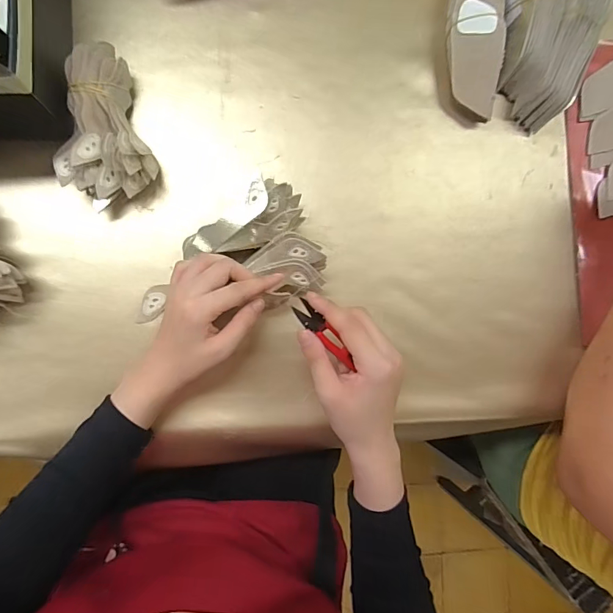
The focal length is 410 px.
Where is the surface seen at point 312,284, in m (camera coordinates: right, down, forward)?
(0.005, -0.021, 0.391)

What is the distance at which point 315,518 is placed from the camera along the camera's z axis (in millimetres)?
461

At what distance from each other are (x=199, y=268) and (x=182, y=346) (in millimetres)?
69

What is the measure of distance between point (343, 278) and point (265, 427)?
0.169 meters

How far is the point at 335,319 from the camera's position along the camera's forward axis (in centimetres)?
33.2

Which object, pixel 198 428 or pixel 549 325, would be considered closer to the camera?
pixel 198 428

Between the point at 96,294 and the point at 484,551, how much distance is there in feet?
4.188

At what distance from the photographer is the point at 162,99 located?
39.9cm

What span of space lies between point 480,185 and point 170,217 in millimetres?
330

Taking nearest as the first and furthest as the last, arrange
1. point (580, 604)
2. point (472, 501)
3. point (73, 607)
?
point (73, 607) < point (580, 604) < point (472, 501)

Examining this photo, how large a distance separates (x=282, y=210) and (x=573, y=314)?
1.103 feet

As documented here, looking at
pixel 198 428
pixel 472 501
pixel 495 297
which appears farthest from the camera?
pixel 472 501

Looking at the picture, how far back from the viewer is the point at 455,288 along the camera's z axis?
44.8cm

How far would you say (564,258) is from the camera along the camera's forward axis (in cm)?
46.2

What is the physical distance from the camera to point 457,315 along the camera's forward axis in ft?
1.470

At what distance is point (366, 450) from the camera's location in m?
0.348

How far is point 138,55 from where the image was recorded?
392 millimetres

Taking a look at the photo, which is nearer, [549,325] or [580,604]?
[549,325]

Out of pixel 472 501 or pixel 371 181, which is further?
pixel 472 501

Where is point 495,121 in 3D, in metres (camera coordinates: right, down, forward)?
(0.204, -0.202, 0.452)

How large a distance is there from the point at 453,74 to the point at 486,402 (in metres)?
0.346

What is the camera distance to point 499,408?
453 millimetres

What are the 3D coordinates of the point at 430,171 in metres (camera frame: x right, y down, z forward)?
(0.132, -0.145, 0.443)
